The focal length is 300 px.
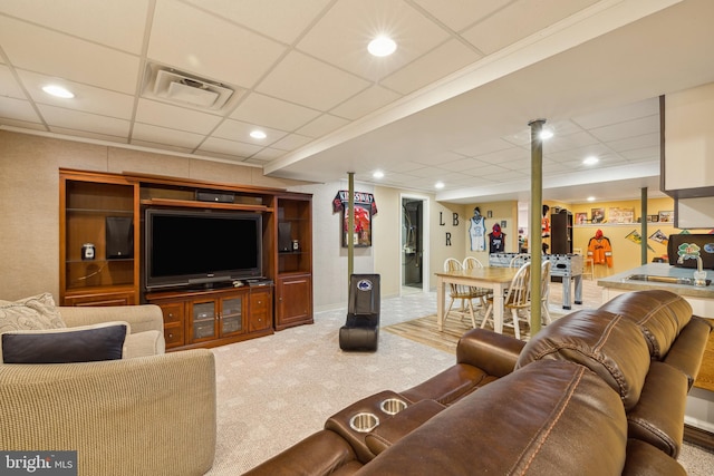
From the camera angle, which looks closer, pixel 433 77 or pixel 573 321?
pixel 573 321

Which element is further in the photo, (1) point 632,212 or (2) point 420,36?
(1) point 632,212

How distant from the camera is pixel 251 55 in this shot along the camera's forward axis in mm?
1850

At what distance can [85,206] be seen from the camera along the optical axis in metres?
3.35

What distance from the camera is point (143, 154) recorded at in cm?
364

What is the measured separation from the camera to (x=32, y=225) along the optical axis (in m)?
3.03

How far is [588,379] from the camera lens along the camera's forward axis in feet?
2.16

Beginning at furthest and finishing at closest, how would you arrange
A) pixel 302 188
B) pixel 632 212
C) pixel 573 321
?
pixel 632 212 > pixel 302 188 > pixel 573 321

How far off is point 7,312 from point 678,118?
4.52 meters

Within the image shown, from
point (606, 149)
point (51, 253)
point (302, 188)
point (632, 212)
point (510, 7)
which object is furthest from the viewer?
point (632, 212)

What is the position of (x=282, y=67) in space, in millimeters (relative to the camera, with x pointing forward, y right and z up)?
(1988, -486, 1119)

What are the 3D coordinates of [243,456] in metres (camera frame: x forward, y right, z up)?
(1.81, -0.68, -1.31)

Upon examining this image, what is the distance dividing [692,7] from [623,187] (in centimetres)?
537

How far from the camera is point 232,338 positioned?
372cm

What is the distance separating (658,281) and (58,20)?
4481mm

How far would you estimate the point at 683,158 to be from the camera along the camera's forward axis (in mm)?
2088

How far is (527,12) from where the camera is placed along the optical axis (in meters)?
1.50

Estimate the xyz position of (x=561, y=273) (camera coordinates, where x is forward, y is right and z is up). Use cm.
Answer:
(529, 357, -62)

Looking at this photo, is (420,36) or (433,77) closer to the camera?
(420,36)

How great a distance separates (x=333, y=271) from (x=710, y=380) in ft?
14.3

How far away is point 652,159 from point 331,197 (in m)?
4.77

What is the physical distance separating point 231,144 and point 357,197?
8.52ft

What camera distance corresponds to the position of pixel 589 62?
1722 millimetres
